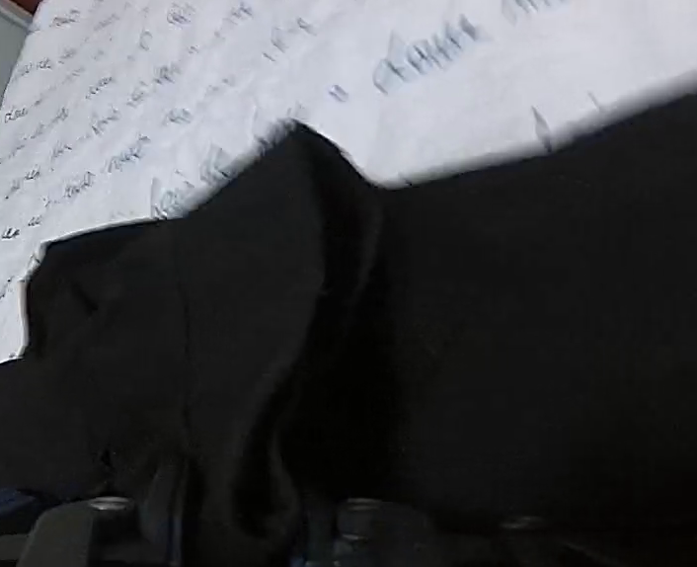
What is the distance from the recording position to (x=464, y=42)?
9.12 inches

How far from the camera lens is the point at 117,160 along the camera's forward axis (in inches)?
17.45

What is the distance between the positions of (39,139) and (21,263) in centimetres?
18.8

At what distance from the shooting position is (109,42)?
2.038 feet

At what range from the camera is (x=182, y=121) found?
1.284 feet

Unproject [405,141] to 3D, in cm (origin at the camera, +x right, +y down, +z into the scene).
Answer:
(1.9, -4.4, 23.0)

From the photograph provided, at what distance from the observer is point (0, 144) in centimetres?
71.7

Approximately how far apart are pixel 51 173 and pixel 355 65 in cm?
35.7

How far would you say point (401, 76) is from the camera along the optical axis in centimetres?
24.8

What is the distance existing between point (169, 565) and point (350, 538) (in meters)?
0.02

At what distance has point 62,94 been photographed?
2.133 ft

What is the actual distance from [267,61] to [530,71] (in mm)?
174

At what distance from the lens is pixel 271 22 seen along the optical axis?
367 mm

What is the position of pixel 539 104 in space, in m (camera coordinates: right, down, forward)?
(0.053, -0.048, 0.193)
